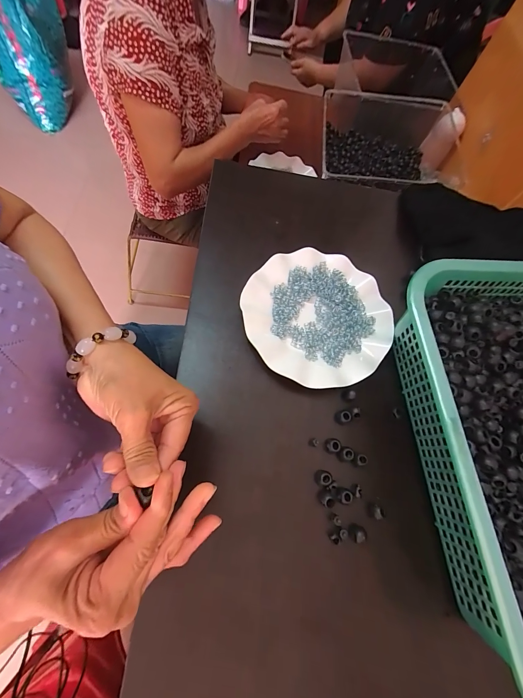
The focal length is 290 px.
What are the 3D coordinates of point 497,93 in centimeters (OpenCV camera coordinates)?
(77.5, -83.7, 93.8)

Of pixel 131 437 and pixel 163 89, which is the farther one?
pixel 163 89

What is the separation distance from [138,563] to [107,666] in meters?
0.526

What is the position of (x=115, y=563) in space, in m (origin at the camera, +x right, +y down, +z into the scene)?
(-0.090, 0.132, 0.176)

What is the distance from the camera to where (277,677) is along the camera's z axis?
0.856ft

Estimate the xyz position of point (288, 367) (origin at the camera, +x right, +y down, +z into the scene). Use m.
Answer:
(0.031, 0.022, 0.334)

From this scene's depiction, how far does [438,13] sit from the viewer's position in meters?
0.845

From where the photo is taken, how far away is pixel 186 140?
2.073 feet

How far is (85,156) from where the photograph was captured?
1518 millimetres

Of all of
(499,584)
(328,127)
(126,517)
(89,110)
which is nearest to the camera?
(126,517)

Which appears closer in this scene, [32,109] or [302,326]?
[302,326]

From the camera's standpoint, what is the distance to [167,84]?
1.663 ft

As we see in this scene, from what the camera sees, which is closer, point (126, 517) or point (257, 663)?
point (126, 517)

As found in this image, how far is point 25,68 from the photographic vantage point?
110.5 centimetres

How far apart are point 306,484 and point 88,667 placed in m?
0.508

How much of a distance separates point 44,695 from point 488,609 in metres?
0.610

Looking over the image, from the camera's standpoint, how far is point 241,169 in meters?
0.462

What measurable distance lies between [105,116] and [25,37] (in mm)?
939

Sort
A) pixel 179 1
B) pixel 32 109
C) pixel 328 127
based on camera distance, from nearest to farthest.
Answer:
pixel 179 1, pixel 328 127, pixel 32 109

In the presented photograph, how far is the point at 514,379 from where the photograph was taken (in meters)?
0.288

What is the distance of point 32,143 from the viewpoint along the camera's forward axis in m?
1.504

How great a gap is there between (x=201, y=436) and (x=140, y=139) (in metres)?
0.575

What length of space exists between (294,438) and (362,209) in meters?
0.354
